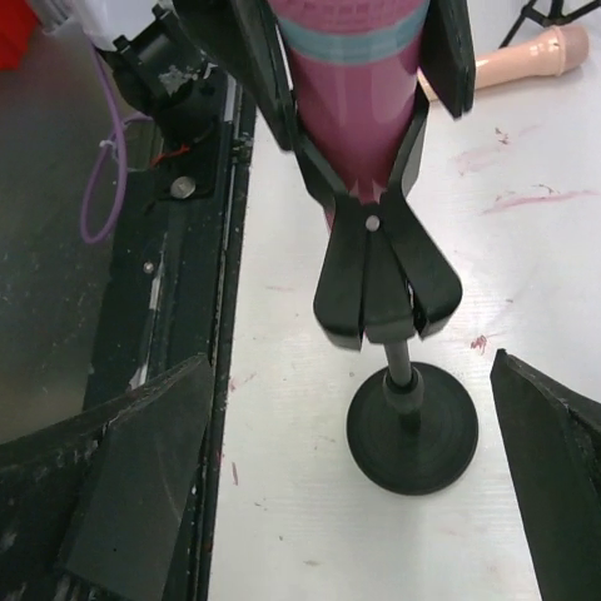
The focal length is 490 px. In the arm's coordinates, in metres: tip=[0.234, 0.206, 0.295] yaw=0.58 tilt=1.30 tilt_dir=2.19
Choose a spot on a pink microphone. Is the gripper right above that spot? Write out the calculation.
Pink microphone: at (352, 49)
Spot straight below the gripper: (351, 368)
Gap right in the picture ≈ 0.012 m
Gap up in the picture ≈ 0.044 m
Picture right, in the arm's axes = (cos(yaw), sin(yaw)) = (cos(0.58), sin(0.58)) = (0.836, 0.548)
Picture up, in the arm's axes = (-sin(yaw), cos(yaw)) = (-0.548, 0.836)
Move = gap right · picture right + gap up · picture up = 0.012 · (0.836, 0.548) + 0.044 · (-0.548, 0.836) = (-0.014, 0.043) m
Goal = tip + move = (0.234, 0.206) + (-0.014, 0.043) = (0.220, 0.249) m
Length of the move = √((-0.014)² + 0.043²) = 0.045 m
Lined up (within 0.02 m)? 0.045 ≥ 0.02, so no
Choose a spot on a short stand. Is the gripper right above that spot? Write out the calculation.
Short stand: at (411, 431)
Spot straight below the gripper: (351, 368)
Gap right in the picture ≈ 0.001 m
Gap up in the picture ≈ 0.028 m (measured parallel to the ground, though from here the point appears below the landing spot)
Picture right, in the arm's axes = (cos(yaw), sin(yaw)) = (cos(0.58), sin(0.58)) = (0.836, 0.548)
Picture up, in the arm's axes = (-sin(yaw), cos(yaw)) = (-0.548, 0.836)
Move = gap right · picture right + gap up · picture up = 0.001 · (0.836, 0.548) + 0.028 · (-0.548, 0.836) = (-0.015, 0.024) m
Goal = tip + move = (0.234, 0.206) + (-0.015, 0.024) = (0.219, 0.230) m
Length of the move = √((-0.015)² + 0.024²) = 0.028 m
Lined up (within 0.02 m)? 0.028 ≥ 0.02, so no
